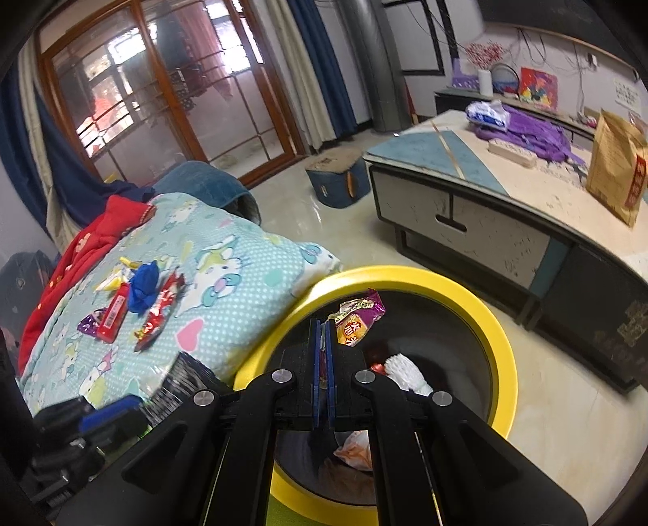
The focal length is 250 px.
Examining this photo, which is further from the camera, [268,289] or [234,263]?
[234,263]

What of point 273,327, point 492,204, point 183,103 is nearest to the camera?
point 273,327

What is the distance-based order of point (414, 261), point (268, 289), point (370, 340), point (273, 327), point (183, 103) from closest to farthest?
point (268, 289) → point (273, 327) → point (370, 340) → point (414, 261) → point (183, 103)

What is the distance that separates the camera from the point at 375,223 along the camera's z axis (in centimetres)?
117.6

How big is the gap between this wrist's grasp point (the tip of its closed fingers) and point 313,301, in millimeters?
157

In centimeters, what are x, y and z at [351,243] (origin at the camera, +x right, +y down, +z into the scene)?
(13.5, -10.1, 112.7)

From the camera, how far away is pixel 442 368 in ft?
0.973

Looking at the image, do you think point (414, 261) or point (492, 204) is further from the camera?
point (414, 261)

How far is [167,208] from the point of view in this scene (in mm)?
514

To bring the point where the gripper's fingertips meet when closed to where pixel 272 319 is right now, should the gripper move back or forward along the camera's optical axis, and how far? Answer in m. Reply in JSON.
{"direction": "forward", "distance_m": 0.111}

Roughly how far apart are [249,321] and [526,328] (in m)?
0.814

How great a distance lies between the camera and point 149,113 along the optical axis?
4.088 feet

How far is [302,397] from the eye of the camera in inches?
2.81

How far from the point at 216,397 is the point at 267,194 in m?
1.840

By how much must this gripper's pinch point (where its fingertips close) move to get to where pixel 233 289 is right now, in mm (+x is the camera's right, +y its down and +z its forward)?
(-90, -12, 111)

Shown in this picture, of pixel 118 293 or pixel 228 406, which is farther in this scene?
pixel 118 293

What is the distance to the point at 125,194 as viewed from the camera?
1171mm

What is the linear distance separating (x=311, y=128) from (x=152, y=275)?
77.42 inches

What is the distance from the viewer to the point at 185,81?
4.245 feet

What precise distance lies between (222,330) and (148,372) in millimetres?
98

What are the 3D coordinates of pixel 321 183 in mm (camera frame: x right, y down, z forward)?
(-4, -436, 1282)

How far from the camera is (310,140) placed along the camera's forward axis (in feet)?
6.476

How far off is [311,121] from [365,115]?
0.644 m

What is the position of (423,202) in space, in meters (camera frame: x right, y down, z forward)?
(0.301, -0.188, 0.677)

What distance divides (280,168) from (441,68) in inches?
67.96

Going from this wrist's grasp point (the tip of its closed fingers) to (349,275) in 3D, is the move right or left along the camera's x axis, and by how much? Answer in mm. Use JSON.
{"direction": "right", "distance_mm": 31}

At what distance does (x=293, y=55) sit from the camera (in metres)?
1.392
